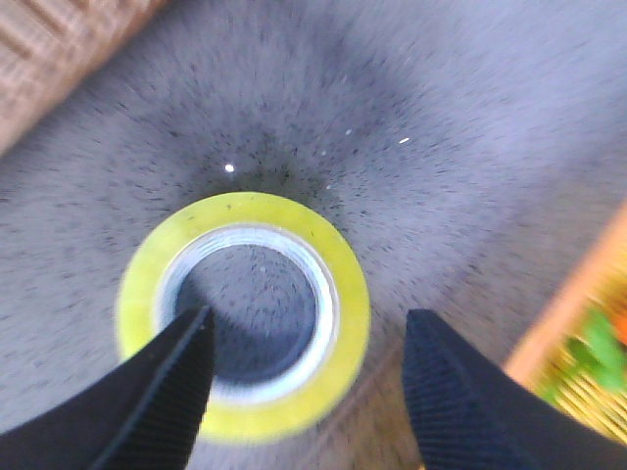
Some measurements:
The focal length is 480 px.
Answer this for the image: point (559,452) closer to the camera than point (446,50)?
Yes
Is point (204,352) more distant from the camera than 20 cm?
No
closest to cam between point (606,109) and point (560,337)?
Point (560,337)
